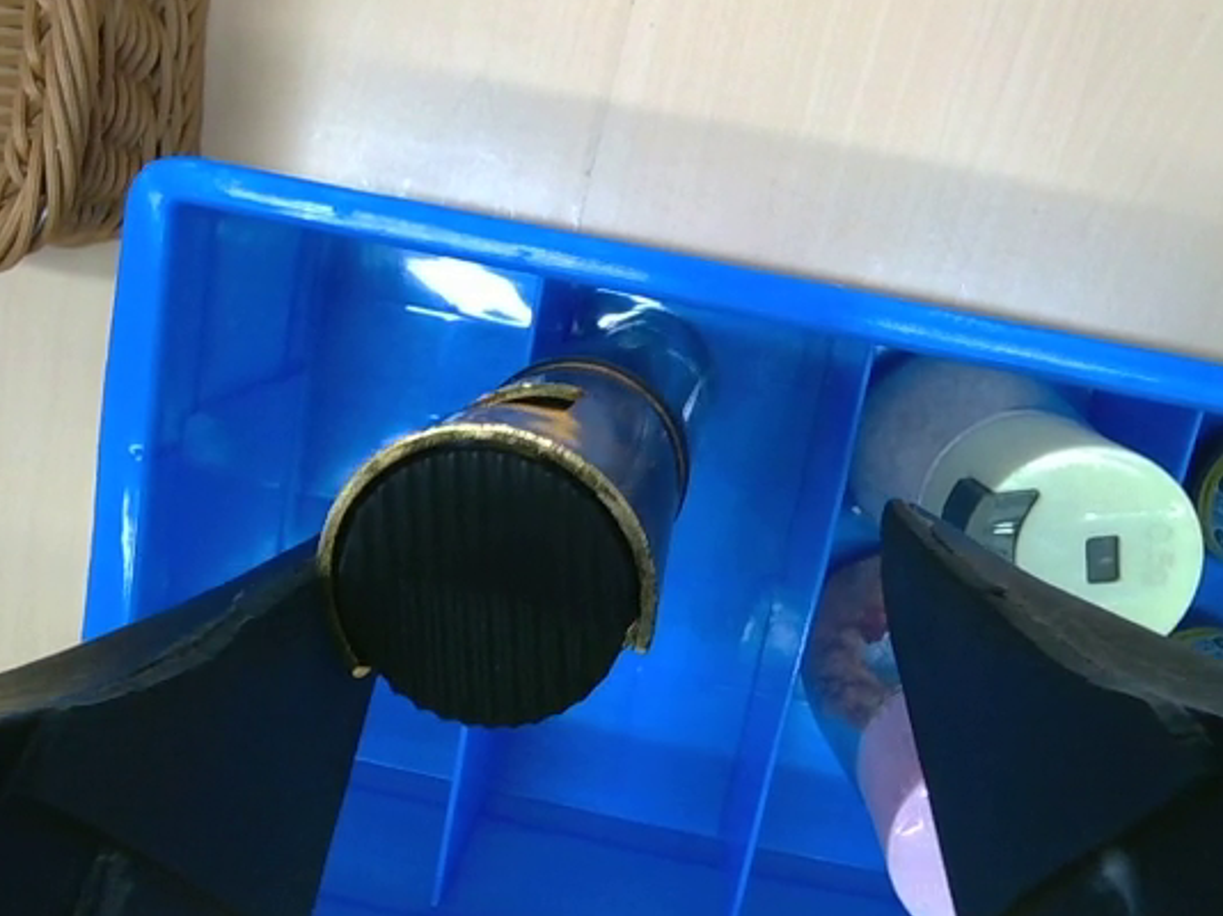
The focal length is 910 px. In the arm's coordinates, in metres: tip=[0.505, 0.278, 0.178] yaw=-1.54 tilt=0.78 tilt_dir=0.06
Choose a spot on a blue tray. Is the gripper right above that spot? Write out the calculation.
Blue tray: pixel (278, 312)
Where the gripper would land: (636, 526)
Offset right in the picture ≈ -0.110 m
Offset up in the picture ≈ 0.039 m
Picture right, in the arm's axes = (cos(yaw), sin(yaw)) = (cos(-1.54), sin(-1.54)) = (0.031, -1.000)
Picture up, in the arm's axes = (-sin(yaw), cos(yaw)) = (1.000, 0.031)
Move = offset right × picture right + offset up × picture up = -0.110 × (0.031, -1.000) + 0.039 × (1.000, 0.031) = (0.036, 0.111) m
New position = tip + move = (0.505, 0.278) + (0.036, 0.111) = (0.541, 0.389) m
Distance to move = √(0.036² + 0.111²) = 0.117 m
Lined up (within 0.02 m)? 0.117 ≥ 0.02, so no
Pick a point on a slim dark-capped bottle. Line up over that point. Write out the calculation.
Slim dark-capped bottle: pixel (507, 575)
Where the gripper would land: (636, 526)
Offset right in the picture ≈ -0.013 m
Offset up in the picture ≈ 0.003 m
Picture right, in the arm's axes = (cos(yaw), sin(yaw)) = (cos(-1.54), sin(-1.54)) = (0.031, -1.000)
Picture up, in the arm's axes = (-sin(yaw), cos(yaw)) = (1.000, 0.031)
Move = offset right × picture right + offset up × picture up = -0.013 × (0.031, -1.000) + 0.003 × (1.000, 0.031) = (0.003, 0.013) m
New position = tip + move = (0.505, 0.278) + (0.003, 0.013) = (0.508, 0.291) m
Distance to move = √(0.003² + 0.013²) = 0.013 m
Lined up already (within 0.02 m)? 0.013 < 0.02, so yes
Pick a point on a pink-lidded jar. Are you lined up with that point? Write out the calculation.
Pink-lidded jar: pixel (905, 841)
Where the gripper would land: (636, 526)
Offset right in the picture ≈ 0.052 m
Offset up in the picture ≈ -0.073 m
Picture right, in the arm's axes = (cos(yaw), sin(yaw)) = (cos(-1.54), sin(-1.54)) = (0.031, -1.000)
Picture up, in the arm's axes = (-sin(yaw), cos(yaw)) = (1.000, 0.031)
Move = offset right × picture right + offset up × picture up = 0.052 × (0.031, -1.000) + (-0.073) × (1.000, 0.031) = (-0.071, -0.054) m
New position = tip + move = (0.505, 0.278) + (-0.071, -0.054) = (0.434, 0.224) m
Distance to move = √((-0.071)² + (-0.054)²) = 0.089 m
Lined up (within 0.02 m)? 0.089 ≥ 0.02, so no
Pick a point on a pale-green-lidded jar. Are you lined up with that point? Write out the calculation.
Pale-green-lidded jar: pixel (1066, 518)
Where the gripper would land: (636, 526)
Offset right in the picture ≈ 0.080 m
Offset up in the picture ≈ -0.004 m
Picture right, in the arm's axes = (cos(yaw), sin(yaw)) = (cos(-1.54), sin(-1.54)) = (0.031, -1.000)
Picture up, in the arm's axes = (-sin(yaw), cos(yaw)) = (1.000, 0.031)
Move = offset right × picture right + offset up × picture up = 0.080 × (0.031, -1.000) + (-0.004) × (1.000, 0.031) = (-0.002, -0.080) m
New position = tip + move = (0.505, 0.278) + (-0.002, -0.080) = (0.503, 0.198) m
Distance to move = √((-0.002)² + (-0.080)²) = 0.080 m
Lined up (within 0.02 m)? 0.080 ≥ 0.02, so no
